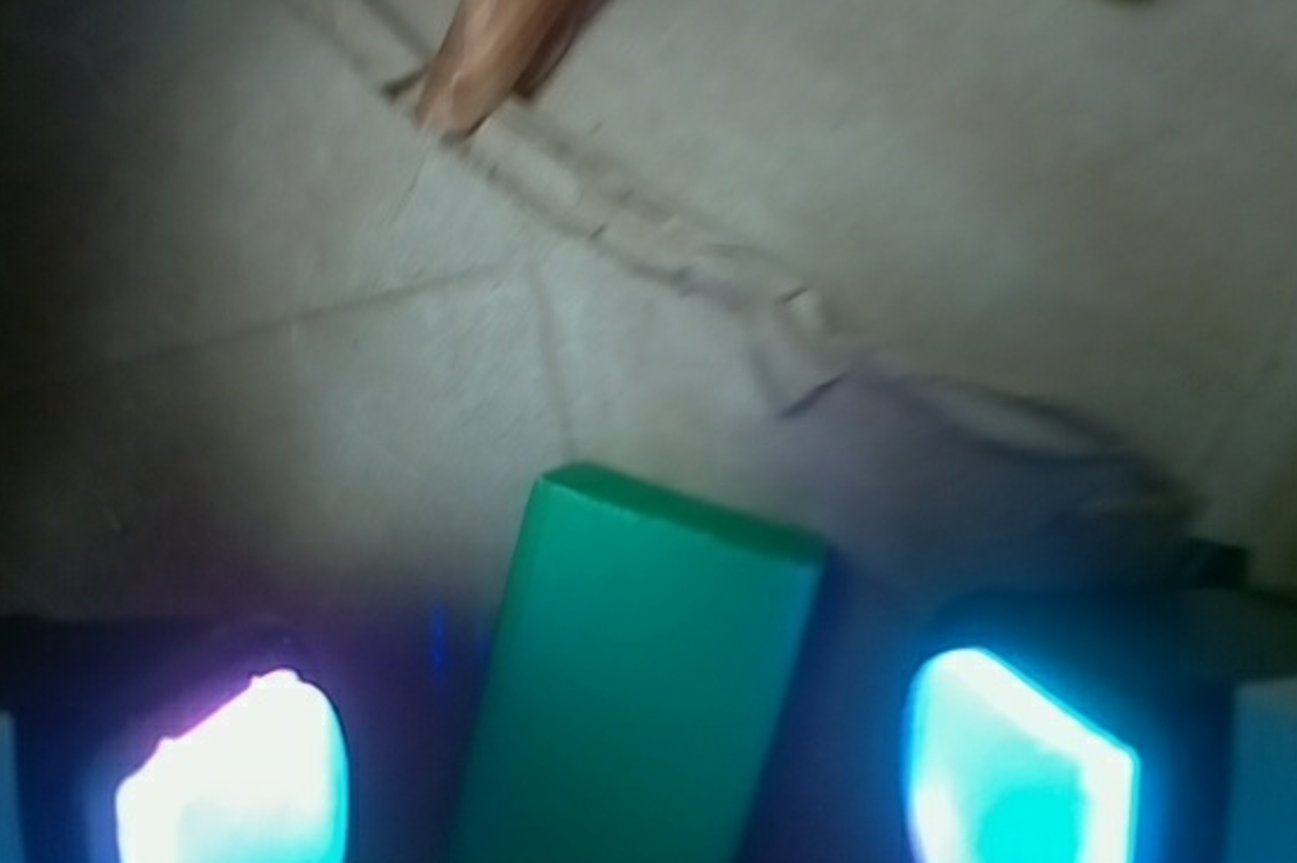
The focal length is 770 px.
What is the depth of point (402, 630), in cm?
10.0
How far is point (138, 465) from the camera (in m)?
0.104
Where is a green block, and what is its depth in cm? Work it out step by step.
Position in the image: (642, 691)
Opposite edges: (484, 696), (760, 776)
Span in pixels = sqrt((760 - 484)**2 + (776 - 696)**2) = 287 px
Physical span ~ 3.2 cm
Distance from the camera = focal length * physical span / span in pixels = 770 * 3.2 / 287 = 8.6 cm
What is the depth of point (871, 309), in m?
0.092
